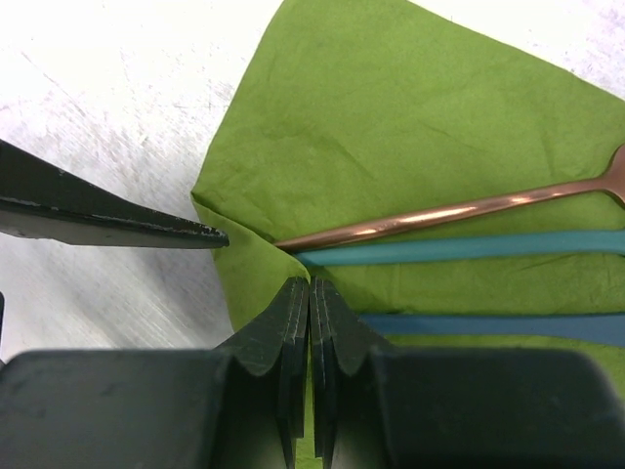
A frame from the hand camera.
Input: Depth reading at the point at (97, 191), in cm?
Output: approx. 10.9 centimeters
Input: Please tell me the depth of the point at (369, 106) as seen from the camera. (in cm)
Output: approx. 15.5 centimeters
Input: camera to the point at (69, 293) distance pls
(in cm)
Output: approx. 22.3 centimeters
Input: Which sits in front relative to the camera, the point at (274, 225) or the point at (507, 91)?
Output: the point at (507, 91)
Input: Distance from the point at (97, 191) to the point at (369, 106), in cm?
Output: approx. 10.4 centimeters
